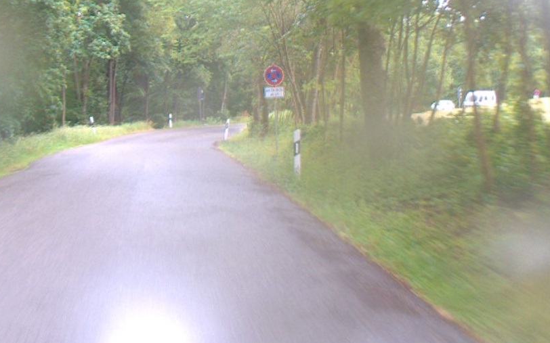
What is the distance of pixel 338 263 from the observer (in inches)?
420

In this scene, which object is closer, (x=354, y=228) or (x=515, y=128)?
(x=354, y=228)

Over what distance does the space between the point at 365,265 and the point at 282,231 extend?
2.58m

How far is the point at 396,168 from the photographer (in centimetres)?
2006

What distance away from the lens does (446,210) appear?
16061mm

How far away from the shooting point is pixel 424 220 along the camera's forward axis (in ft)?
47.1

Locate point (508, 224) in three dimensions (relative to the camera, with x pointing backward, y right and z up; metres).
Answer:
(-13.28, 2.70, -0.58)

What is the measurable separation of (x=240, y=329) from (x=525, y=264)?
4783mm

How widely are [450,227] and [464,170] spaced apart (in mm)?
3786

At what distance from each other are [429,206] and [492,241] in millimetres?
3832

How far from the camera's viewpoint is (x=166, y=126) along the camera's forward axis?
258ft

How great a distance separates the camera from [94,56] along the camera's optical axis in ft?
248

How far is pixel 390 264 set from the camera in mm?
11094

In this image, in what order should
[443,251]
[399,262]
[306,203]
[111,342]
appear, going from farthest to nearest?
1. [306,203]
2. [443,251]
3. [399,262]
4. [111,342]

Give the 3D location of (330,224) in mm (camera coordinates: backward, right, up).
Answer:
(-14477, 710, -644)

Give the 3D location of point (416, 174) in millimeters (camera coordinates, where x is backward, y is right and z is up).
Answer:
(-18095, 2251, -31)

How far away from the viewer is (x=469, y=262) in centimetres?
1132

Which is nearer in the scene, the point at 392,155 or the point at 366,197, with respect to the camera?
the point at 366,197

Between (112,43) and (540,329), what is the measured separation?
2469 inches

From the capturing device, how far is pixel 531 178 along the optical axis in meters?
15.0

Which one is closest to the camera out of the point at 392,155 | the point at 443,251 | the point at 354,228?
the point at 443,251

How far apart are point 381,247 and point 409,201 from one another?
5613mm

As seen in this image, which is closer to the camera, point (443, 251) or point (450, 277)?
point (450, 277)
